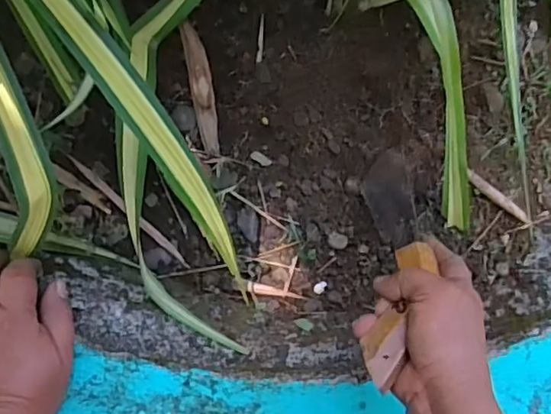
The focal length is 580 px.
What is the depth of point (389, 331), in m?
0.469
